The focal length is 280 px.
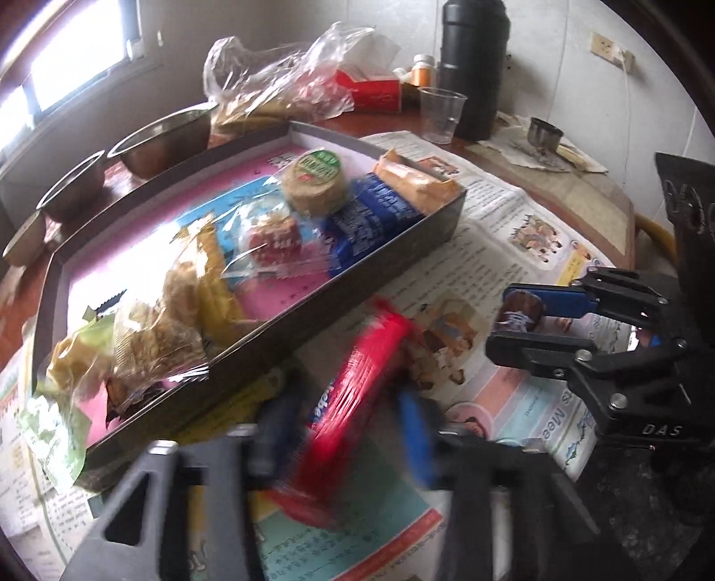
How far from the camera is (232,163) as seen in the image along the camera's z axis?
247mm

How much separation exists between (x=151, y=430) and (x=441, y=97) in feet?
1.33

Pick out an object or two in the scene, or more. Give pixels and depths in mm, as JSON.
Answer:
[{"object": "long red biscuit pack", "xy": [357, 393], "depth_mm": 98}, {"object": "shallow dark box", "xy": [393, 250], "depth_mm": 135}]

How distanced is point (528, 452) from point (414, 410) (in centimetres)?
4.5

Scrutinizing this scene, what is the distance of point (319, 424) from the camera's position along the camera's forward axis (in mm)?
92

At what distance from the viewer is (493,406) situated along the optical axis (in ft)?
0.39

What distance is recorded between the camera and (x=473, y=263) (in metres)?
0.18

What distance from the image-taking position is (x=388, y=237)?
15.3 centimetres

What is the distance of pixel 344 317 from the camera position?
0.15 meters

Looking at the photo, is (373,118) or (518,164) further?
(373,118)

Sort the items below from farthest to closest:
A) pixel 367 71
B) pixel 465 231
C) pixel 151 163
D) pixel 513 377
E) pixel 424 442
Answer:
1. pixel 367 71
2. pixel 151 163
3. pixel 465 231
4. pixel 513 377
5. pixel 424 442

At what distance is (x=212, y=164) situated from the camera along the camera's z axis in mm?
233

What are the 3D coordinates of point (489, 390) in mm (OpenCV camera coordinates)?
(71, 43, 124)

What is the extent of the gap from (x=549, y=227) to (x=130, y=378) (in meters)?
0.33

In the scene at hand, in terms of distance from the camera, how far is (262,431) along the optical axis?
7.9 centimetres

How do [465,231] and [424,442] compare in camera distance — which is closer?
[424,442]

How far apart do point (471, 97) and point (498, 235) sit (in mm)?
259

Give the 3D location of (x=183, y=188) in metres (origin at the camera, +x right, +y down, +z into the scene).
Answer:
(-0.171, -0.120, 0.224)
